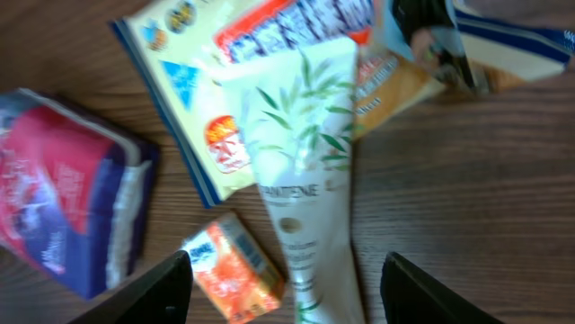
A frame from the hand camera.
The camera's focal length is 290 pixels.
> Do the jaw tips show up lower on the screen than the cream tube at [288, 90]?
Yes
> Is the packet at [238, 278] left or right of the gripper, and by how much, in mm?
Left by 32 mm
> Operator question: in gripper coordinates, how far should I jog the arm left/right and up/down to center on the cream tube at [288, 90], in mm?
Right by 2 mm / up by 43 mm
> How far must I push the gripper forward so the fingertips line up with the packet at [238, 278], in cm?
7.7 cm
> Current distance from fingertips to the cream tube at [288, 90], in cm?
8.4 cm
